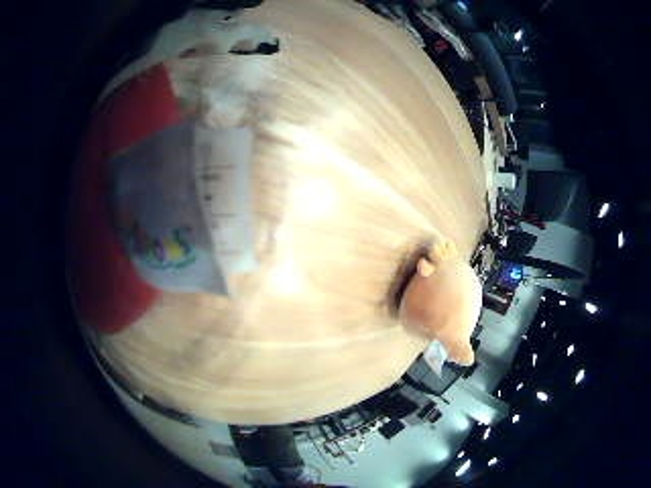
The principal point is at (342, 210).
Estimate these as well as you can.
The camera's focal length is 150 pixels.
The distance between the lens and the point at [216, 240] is 7.4 centimeters.
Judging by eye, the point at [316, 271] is 11.2 centimeters from the camera.
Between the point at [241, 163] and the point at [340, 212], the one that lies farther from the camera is the point at [340, 212].
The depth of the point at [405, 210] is 15.0 centimeters.
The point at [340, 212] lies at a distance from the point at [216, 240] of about 8.5 centimeters.
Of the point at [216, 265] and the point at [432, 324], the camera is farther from the point at [432, 324].
